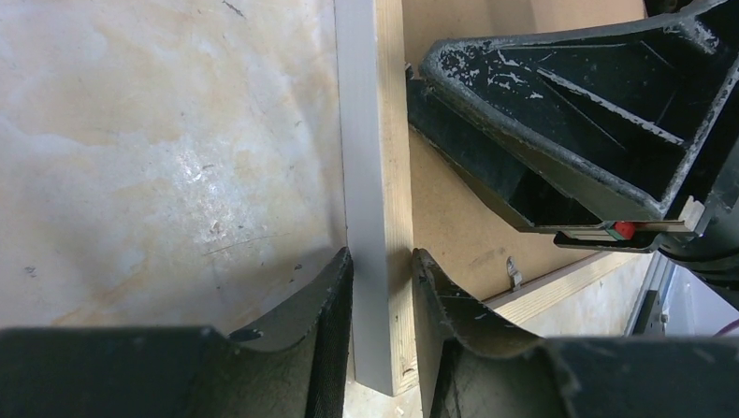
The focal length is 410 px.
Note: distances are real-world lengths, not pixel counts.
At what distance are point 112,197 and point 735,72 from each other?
0.180 metres

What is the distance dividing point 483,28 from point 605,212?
13.1 centimetres

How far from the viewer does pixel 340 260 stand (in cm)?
13.1

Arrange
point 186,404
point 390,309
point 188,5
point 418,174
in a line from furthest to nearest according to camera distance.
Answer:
point 418,174 → point 390,309 → point 188,5 → point 186,404

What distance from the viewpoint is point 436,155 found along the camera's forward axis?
0.184m

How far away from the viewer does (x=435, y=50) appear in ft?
0.390

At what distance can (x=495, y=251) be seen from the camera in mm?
219

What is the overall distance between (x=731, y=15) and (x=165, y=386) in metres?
0.179

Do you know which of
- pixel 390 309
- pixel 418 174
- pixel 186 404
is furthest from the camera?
pixel 418 174

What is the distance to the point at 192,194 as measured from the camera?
0.382 feet

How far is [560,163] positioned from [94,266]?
127 mm

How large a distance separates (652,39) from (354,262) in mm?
125

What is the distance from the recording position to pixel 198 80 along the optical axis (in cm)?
11.8

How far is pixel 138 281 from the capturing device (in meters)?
0.107

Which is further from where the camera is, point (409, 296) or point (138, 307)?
point (409, 296)

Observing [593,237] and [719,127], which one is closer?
[719,127]

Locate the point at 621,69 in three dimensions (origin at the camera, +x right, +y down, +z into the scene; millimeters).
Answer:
(82, -45, 126)

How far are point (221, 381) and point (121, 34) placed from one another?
10.6 centimetres

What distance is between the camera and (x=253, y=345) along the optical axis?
6.7 centimetres

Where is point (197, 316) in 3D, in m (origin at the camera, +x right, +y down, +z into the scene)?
(-0.049, 0.031, 0.118)

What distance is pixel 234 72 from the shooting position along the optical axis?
0.410 feet

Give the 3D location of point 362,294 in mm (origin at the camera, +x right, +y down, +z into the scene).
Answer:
(-2, 32, 151)

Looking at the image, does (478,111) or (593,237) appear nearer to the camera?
(478,111)
